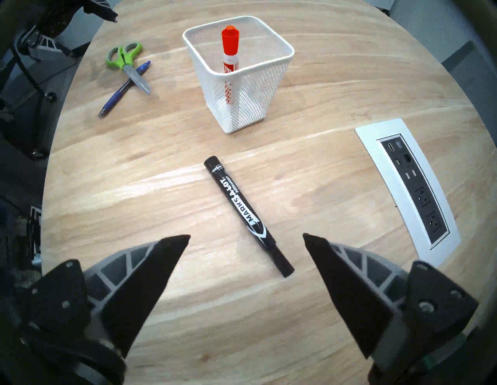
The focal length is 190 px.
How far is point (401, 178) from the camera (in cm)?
26.1
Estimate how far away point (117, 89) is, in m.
0.293
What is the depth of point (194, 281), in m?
0.200
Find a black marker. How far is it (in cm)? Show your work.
Position in the image: (243, 212)
Edges: (207, 158), (290, 275)
Span in the image = √((290 − 207)² + (275 − 158)²) = 143 px
True span ≈ 16.5 cm
Depth = focal length × true span ÷ span in the image = 190 × 16.5 ÷ 143 = 21.9 cm
